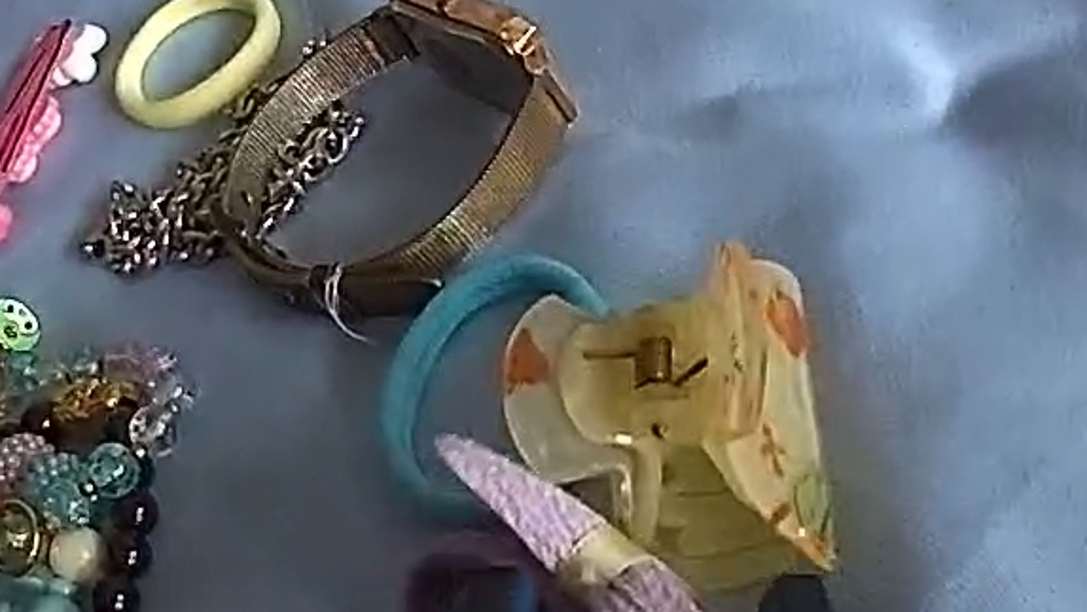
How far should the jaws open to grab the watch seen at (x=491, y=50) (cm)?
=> 6 cm
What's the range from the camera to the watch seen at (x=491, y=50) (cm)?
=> 19 cm
